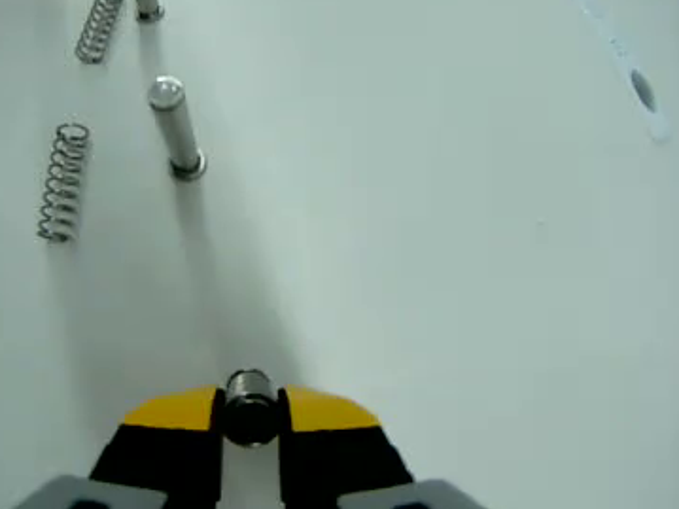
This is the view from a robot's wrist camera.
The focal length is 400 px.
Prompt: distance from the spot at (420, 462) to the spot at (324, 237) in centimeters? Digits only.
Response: 11.1

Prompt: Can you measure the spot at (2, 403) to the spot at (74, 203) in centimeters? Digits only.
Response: 10.0

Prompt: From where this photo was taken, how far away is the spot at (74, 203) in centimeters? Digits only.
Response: 14.3

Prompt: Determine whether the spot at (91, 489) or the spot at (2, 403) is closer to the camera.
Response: spot at (91, 489)

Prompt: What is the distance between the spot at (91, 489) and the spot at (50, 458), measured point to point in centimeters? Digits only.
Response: 11.7

